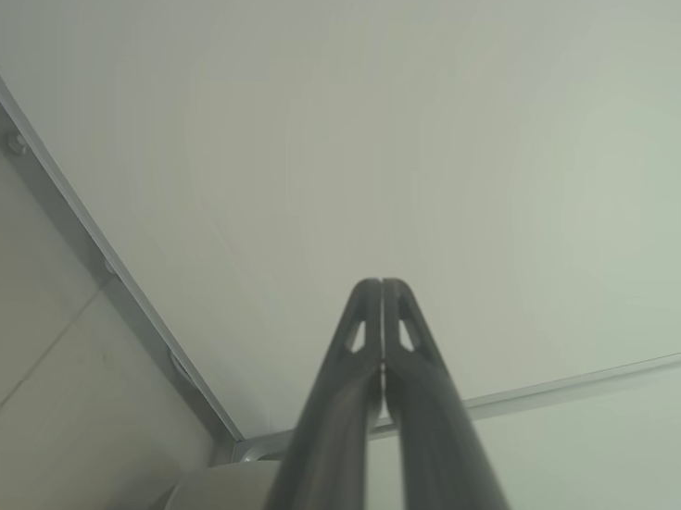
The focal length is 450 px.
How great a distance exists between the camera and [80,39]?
58.3 centimetres

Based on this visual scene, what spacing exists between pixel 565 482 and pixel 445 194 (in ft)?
2.773

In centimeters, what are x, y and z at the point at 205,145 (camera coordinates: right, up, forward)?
(-18.5, 15.1, 64.9)

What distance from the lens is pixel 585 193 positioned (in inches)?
26.33

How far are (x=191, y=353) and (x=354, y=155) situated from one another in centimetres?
47.9

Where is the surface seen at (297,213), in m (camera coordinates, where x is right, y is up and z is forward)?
(-0.063, 0.063, 0.699)

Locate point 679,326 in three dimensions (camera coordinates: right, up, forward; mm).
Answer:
(653, -138, 797)

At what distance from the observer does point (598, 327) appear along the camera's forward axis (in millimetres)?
807

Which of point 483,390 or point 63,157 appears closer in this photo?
point 63,157

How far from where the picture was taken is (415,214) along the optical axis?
2.283 feet

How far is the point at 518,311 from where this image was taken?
0.791 m

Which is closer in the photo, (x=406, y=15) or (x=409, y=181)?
(x=406, y=15)

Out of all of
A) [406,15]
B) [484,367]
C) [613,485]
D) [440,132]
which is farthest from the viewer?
[613,485]

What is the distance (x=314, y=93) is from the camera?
607 mm

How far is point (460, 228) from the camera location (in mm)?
706

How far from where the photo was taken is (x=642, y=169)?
0.644 m

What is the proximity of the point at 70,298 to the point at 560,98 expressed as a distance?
80.6cm

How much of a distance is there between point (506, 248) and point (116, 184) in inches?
23.70

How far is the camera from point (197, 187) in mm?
683

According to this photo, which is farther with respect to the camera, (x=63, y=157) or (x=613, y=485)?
(x=613, y=485)

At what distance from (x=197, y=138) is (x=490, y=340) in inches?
23.77

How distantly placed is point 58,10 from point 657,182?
855 mm

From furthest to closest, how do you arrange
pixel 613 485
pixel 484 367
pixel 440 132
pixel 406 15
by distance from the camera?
pixel 613 485 > pixel 484 367 > pixel 440 132 > pixel 406 15
